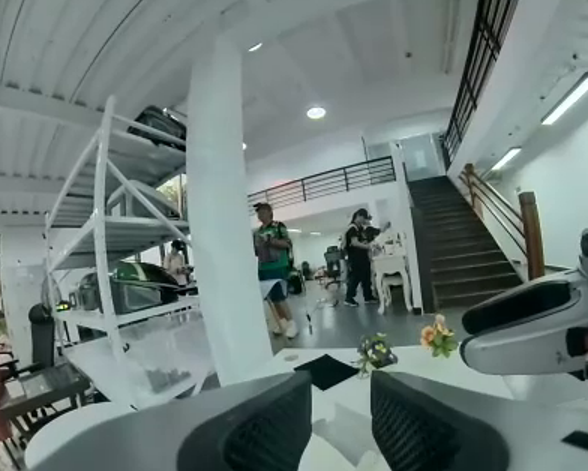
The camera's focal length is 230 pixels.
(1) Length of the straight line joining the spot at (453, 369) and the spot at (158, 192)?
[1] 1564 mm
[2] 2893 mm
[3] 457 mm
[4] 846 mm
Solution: [1]
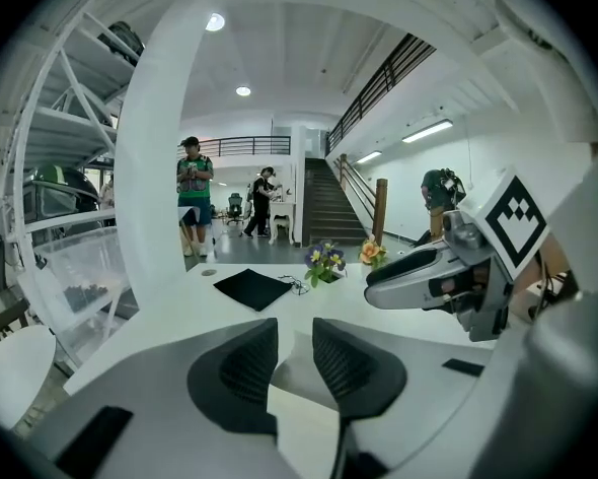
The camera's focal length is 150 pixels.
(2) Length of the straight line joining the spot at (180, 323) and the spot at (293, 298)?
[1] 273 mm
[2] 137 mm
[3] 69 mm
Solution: [1]
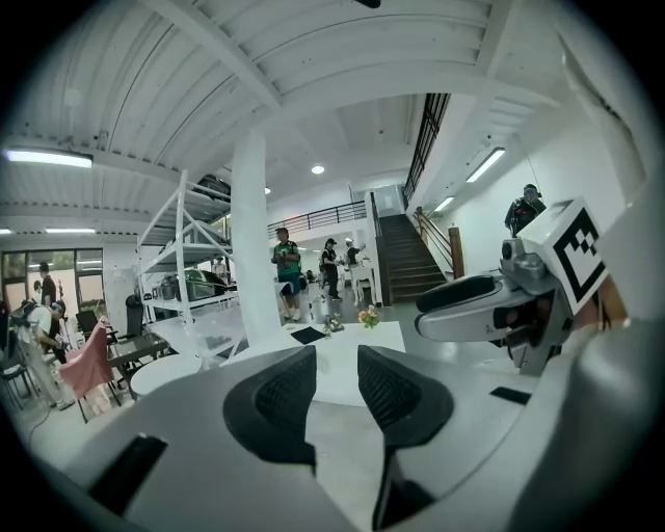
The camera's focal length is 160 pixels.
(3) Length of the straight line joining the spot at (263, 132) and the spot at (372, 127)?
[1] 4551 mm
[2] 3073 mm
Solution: [1]
